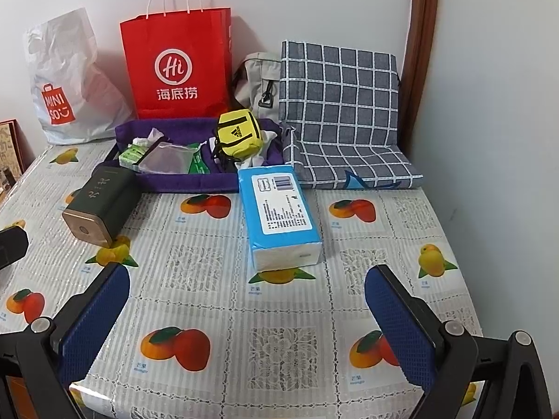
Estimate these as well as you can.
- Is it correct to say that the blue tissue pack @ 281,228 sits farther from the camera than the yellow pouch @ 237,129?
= no
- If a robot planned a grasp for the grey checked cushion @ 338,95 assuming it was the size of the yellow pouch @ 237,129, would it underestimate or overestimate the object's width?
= underestimate
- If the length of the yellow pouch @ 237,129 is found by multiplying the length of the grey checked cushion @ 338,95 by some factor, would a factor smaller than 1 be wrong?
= no
